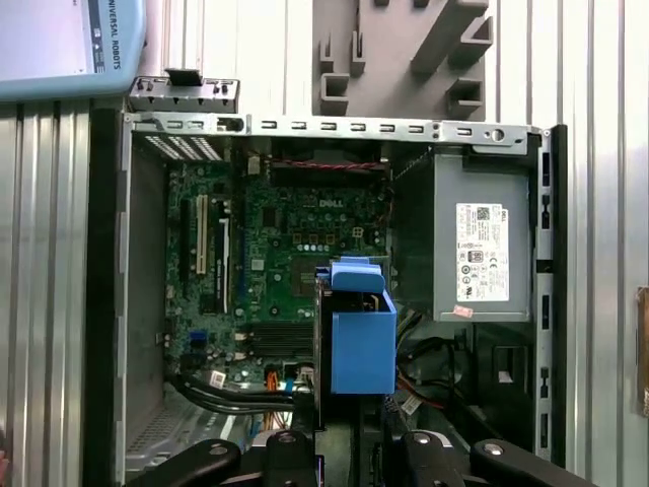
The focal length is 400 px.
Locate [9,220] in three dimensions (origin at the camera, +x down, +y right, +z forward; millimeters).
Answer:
(-31, -356, 448)

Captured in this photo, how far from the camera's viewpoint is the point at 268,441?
0.11m

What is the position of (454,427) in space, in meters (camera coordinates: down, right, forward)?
(0.172, 0.125, 0.381)

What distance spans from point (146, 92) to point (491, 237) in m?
0.31

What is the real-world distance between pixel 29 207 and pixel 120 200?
0.797 feet

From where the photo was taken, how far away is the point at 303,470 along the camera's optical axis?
0.303 feet

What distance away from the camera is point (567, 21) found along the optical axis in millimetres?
493

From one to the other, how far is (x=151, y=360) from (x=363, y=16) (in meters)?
0.45

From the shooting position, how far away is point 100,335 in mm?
285

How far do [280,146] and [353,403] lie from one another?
224 millimetres

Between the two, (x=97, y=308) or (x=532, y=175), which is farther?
(x=532, y=175)

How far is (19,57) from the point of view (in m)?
0.43

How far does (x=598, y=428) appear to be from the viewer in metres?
0.48

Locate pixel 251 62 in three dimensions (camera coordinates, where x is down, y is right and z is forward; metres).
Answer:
(-0.217, -0.085, 0.467)

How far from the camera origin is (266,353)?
0.44m

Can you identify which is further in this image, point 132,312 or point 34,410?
point 34,410

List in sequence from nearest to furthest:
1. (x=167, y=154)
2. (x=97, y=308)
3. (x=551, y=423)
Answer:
(x=97, y=308)
(x=551, y=423)
(x=167, y=154)

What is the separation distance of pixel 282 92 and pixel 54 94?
24.9cm

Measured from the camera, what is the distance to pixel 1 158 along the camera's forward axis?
45.0 cm

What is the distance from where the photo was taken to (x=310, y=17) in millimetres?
472

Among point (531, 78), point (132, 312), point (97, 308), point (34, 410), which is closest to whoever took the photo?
point (97, 308)

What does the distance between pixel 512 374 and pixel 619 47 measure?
0.45 meters

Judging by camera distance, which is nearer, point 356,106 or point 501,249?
point 501,249
